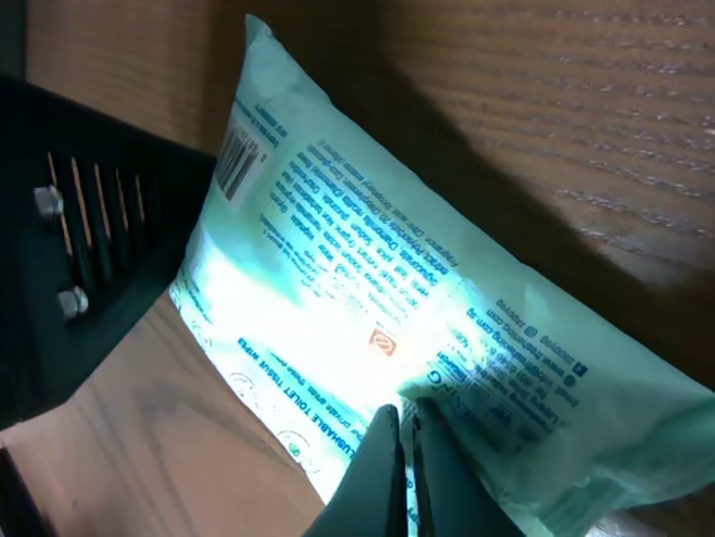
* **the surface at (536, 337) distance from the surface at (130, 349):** 19.5 cm
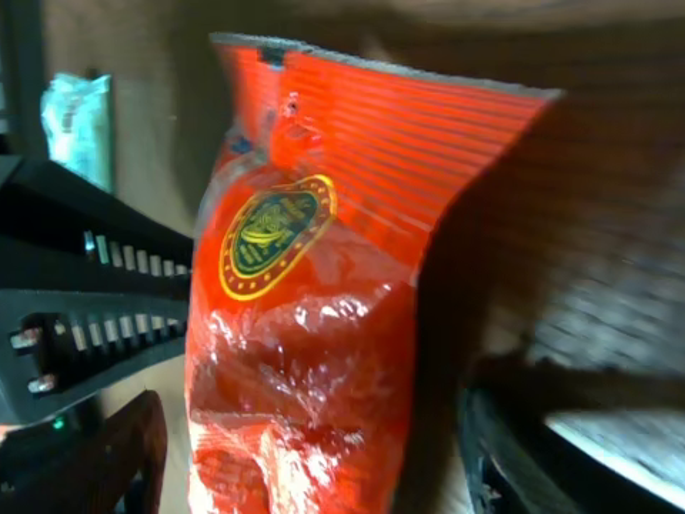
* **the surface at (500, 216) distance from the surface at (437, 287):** 2.0 cm
